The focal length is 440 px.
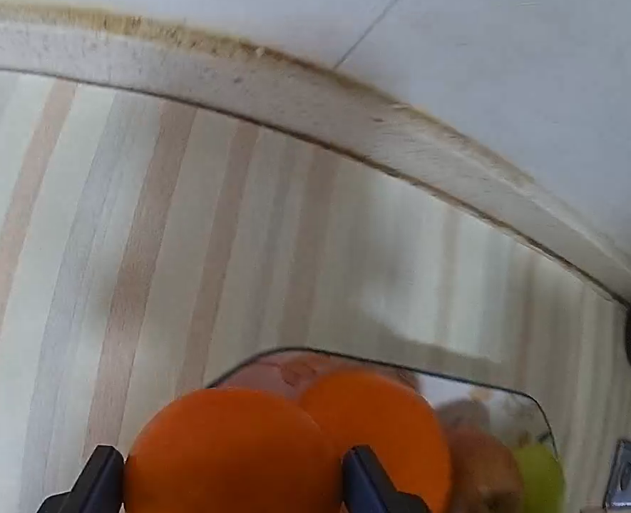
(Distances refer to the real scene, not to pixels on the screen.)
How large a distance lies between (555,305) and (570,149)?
0.477 feet

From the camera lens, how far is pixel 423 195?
0.268 m

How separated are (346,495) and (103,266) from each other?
0.145 meters

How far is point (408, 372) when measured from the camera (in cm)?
20.9

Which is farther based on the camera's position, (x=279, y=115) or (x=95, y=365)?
(x=279, y=115)

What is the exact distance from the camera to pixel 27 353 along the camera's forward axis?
159 millimetres

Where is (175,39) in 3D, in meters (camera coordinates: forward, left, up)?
(0.176, 0.058, 0.102)

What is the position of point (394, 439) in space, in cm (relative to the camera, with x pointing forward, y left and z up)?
(14.6, -3.0, -6.4)

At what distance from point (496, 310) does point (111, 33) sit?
27.5 centimetres

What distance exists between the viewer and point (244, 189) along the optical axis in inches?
8.62

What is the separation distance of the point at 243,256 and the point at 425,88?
124 millimetres

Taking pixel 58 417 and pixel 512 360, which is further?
pixel 512 360

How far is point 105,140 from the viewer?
0.194m

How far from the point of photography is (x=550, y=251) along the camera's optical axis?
32.0 cm

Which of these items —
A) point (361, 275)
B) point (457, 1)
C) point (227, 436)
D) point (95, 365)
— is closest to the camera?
point (227, 436)

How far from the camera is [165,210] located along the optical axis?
0.200 metres

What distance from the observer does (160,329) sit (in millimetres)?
188

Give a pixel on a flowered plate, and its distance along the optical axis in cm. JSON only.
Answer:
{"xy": [532, 411], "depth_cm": 24.7}
